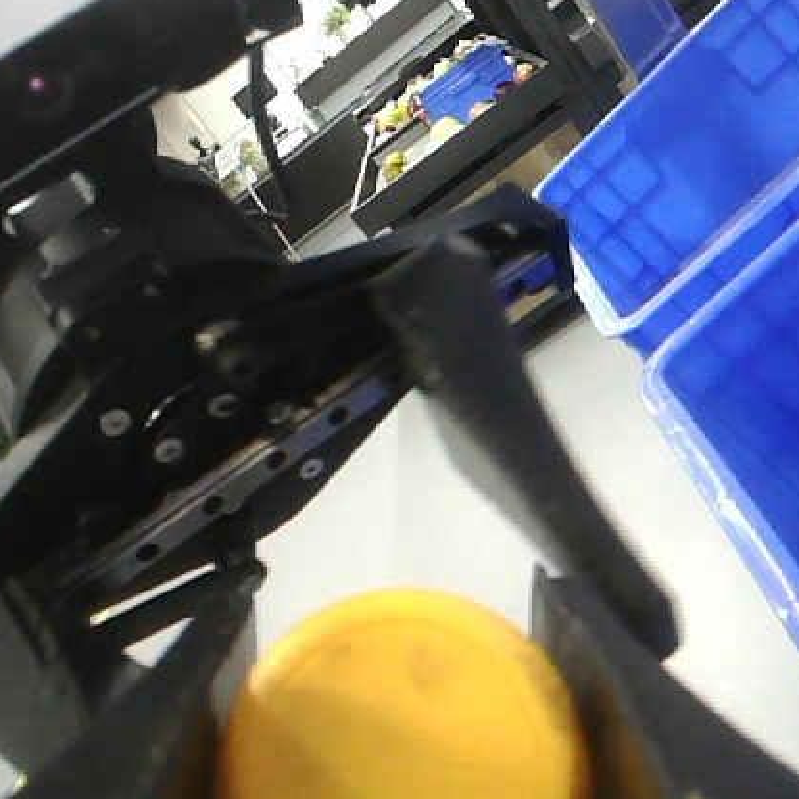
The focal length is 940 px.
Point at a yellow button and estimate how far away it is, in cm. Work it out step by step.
Position in the image: (406, 744)
Edge pixels: (225, 734), (581, 734)
Span in the image = 581 − 225 = 356 px
True span ≈ 3.4 cm
Distance from the camera = focal length × true span ÷ span in the image = 940 × 3.4 ÷ 356 = 9.0 cm
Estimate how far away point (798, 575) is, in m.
0.32
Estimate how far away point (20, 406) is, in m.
0.17
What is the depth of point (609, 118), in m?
0.89
